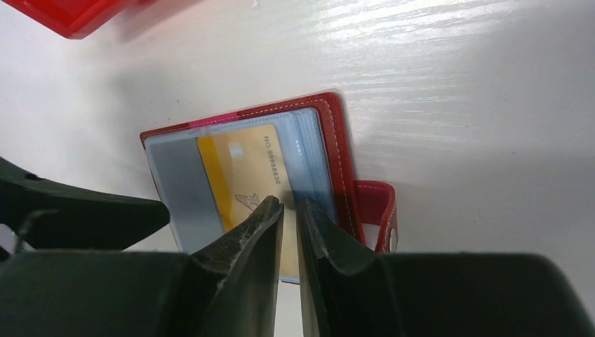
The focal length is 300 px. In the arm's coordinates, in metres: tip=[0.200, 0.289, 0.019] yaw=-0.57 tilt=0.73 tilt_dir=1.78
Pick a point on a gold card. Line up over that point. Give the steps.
Gold card: pixel (238, 175)
Going straight down, the gripper lands at: (293, 202)
Error right in the image ≈ -0.037 m
Error up in the image ≈ 0.005 m
Image right, in the arm's axes = (cos(yaw), sin(yaw)) = (cos(-0.57), sin(-0.57)) = (0.842, -0.540)
Image up, in the arm's axes = (-sin(yaw), cos(yaw)) = (0.540, 0.842)
Move = error right × image right + error up × image up = -0.037 × (0.842, -0.540) + 0.005 × (0.540, 0.842) = (-0.028, 0.024) m
Target = tip + move = (0.200, 0.289) + (-0.028, 0.024) = (0.172, 0.313) m
Distance to move = √((-0.028)² + 0.024²) = 0.037 m
Lined up already (within 0.02 m)? 0.037 ≥ 0.02, so no
